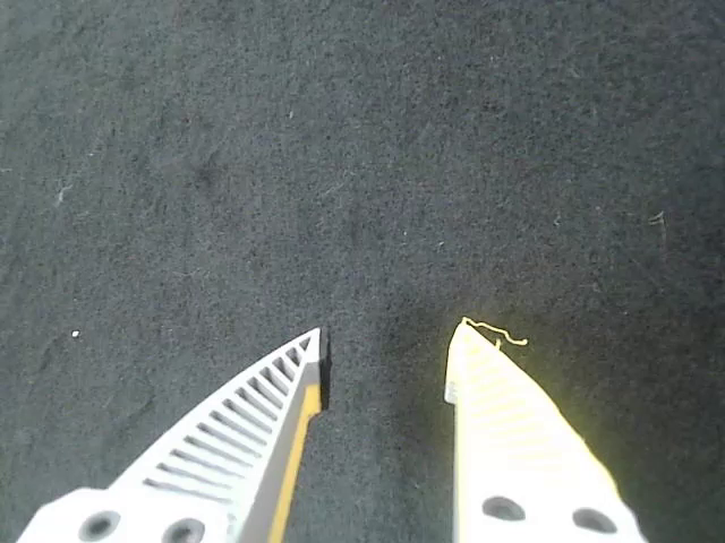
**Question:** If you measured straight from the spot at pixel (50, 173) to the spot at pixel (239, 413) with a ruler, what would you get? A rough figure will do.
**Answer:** 14cm

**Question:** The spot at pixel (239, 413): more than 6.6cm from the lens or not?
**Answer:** yes

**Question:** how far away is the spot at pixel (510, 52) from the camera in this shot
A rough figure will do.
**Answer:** 15cm

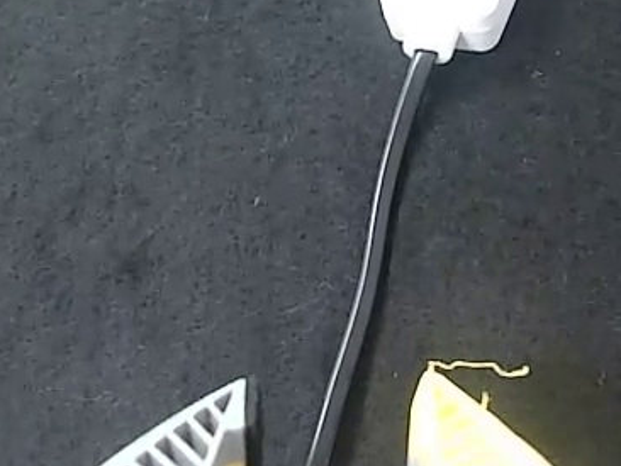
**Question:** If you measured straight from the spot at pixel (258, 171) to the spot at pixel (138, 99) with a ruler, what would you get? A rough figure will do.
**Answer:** 4cm

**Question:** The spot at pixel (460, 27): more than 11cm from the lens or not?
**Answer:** yes

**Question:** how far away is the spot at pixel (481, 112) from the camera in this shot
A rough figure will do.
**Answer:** 18cm

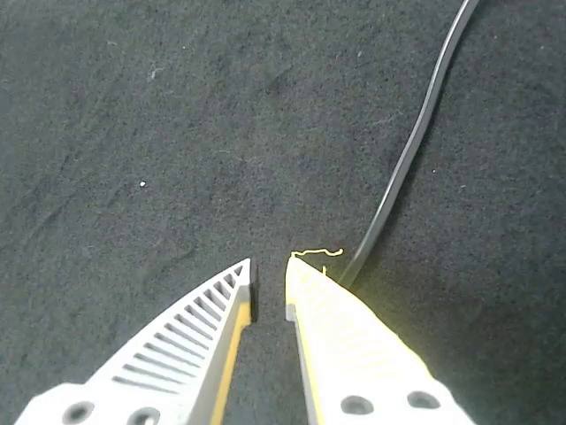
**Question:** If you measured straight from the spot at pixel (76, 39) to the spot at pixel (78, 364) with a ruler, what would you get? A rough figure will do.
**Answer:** 15cm

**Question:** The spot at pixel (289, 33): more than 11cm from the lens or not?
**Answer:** yes

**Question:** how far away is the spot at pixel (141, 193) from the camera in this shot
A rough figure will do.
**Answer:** 17cm

